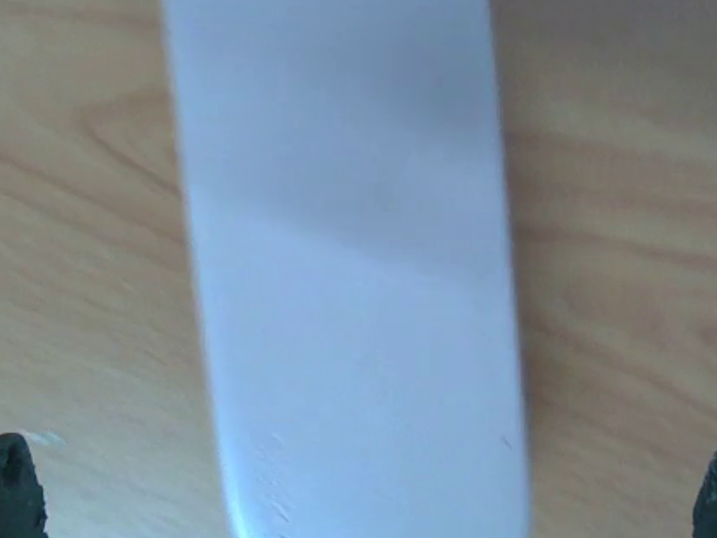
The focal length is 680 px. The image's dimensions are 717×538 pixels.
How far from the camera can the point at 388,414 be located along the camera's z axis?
0.477 feet

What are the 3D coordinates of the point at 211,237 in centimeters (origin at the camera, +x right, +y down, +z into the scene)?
(-3.2, -0.7, 14.5)

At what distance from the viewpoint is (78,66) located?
0.174 m

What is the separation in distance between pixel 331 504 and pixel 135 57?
0.120 m

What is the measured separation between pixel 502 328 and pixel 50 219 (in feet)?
0.399

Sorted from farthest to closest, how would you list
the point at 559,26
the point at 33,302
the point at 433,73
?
the point at 33,302 > the point at 559,26 > the point at 433,73

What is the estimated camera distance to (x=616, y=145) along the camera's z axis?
16.4 cm

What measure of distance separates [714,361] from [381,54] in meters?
0.112

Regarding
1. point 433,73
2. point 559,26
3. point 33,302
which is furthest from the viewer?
point 33,302

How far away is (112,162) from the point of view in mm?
177

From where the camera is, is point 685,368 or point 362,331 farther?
point 685,368

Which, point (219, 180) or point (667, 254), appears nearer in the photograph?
point (219, 180)

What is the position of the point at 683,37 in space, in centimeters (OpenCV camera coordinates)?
(7.9, -5.6, 15.9)

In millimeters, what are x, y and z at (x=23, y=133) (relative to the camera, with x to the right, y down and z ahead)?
(-90, -36, 178)

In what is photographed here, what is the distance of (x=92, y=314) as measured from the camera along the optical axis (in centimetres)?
18.2

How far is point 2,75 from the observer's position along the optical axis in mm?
176

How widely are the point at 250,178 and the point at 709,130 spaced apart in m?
0.111

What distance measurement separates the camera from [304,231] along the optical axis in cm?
14.3

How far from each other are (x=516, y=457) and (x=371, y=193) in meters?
0.064

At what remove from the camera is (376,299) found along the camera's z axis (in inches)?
5.62

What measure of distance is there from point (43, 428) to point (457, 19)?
0.152 m

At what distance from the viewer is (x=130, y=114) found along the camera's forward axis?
17.4 cm

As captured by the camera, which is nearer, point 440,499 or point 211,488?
point 440,499
